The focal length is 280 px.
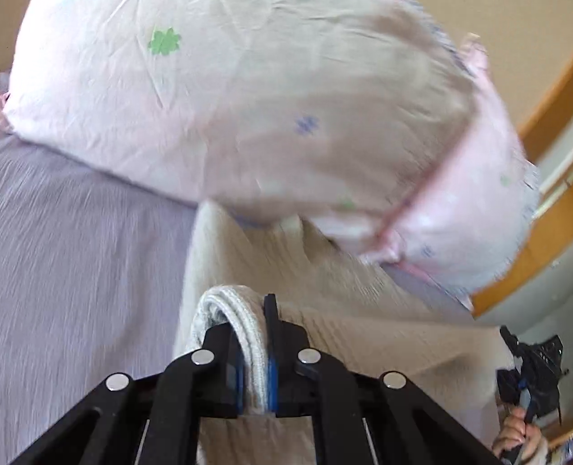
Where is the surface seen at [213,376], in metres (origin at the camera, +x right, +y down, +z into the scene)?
(-0.021, 0.043, 0.073)

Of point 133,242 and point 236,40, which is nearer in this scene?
point 236,40

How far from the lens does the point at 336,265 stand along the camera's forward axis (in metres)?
0.370

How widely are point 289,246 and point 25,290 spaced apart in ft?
0.866

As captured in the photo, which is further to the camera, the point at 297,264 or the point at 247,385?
the point at 297,264

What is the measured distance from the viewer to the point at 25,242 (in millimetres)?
140

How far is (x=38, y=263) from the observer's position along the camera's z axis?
142 millimetres

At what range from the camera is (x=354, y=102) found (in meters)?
0.226

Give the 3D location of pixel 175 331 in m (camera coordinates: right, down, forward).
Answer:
(-0.085, 0.078, 0.192)

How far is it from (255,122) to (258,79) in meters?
0.036

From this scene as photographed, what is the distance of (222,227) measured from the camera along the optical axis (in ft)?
0.772

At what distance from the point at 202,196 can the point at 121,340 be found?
5.93 inches

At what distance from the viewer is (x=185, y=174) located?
231 millimetres

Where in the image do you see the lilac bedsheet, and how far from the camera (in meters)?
(31, 256), 0.139 meters

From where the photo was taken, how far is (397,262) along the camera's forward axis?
0.489m

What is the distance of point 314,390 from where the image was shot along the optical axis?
0.232 ft

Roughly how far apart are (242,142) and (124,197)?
123 millimetres

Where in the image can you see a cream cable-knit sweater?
[370,328]

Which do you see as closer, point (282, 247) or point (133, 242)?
point (133, 242)
